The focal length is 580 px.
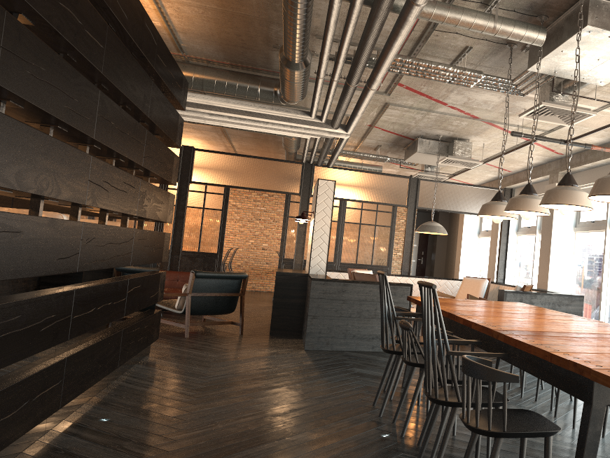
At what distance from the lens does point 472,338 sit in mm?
3522

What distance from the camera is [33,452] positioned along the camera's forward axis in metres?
3.62

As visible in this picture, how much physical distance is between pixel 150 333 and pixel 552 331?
164 inches

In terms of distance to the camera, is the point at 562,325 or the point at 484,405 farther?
the point at 562,325

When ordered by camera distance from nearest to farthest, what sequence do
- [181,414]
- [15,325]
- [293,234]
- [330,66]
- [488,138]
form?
[15,325]
[181,414]
[330,66]
[488,138]
[293,234]

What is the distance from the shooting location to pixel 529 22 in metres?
4.37

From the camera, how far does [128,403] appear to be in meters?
4.63

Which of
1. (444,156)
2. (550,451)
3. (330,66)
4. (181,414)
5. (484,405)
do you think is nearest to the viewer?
(550,451)

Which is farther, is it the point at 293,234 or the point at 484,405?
the point at 293,234

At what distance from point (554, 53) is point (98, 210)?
3473 mm

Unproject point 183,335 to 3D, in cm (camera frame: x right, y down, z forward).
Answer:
(-136, 128, 792)

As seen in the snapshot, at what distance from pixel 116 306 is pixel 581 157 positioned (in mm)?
6918

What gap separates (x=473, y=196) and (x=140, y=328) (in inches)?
292

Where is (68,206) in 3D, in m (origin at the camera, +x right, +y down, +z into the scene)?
(-1.35, -0.14, 4.26)

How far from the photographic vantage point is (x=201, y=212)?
12.3 m

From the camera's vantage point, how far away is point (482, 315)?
152 inches

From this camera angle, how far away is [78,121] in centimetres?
371

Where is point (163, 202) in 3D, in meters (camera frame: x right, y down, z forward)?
(-1.22, -0.24, 6.15)

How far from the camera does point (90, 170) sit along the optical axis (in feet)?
13.1

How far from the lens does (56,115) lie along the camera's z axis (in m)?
3.39

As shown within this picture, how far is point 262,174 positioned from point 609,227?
20.3 feet

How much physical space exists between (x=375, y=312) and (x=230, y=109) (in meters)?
2.99

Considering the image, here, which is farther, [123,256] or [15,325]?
[123,256]
